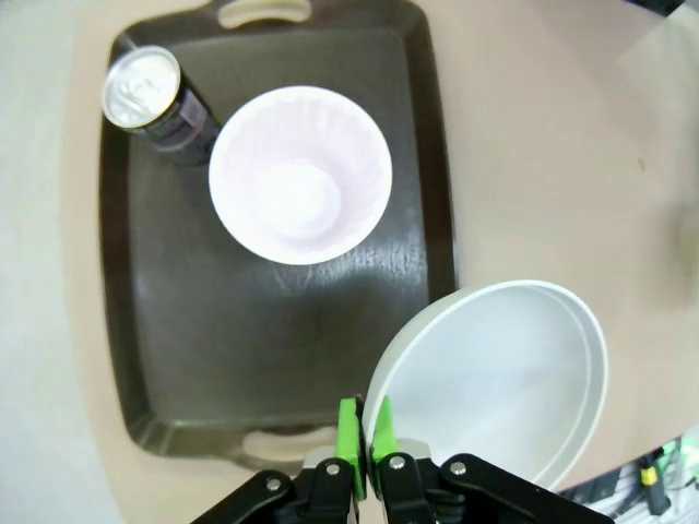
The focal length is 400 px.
is pixel (125,80) nearer to camera compared to pixel (68,223)
Yes

Could you check which is nearer to the camera, pixel (66,189) or the dark can at (147,90)?
dark can at (147,90)

I want to know how far pixel (535,367) is from the camera. I need it in cm. No need to be exact. Leave out the unit.
15

Determine the distance from pixel (125,80) to the dark can at (147,90). I need it in cm. No need to be exact. Leave out the unit.
2

Let me know the depth of pixel (91,213). I need it in cm. No need to be exact. Leave out the unit.
29

Find the depth of pixel (623,204). I need it in cm. No need to be exact. Leave out the unit.
36

How far into the scene is pixel (531,376), counting from the camera? I need it in cm. No need to be exact. Leave out the unit.
15

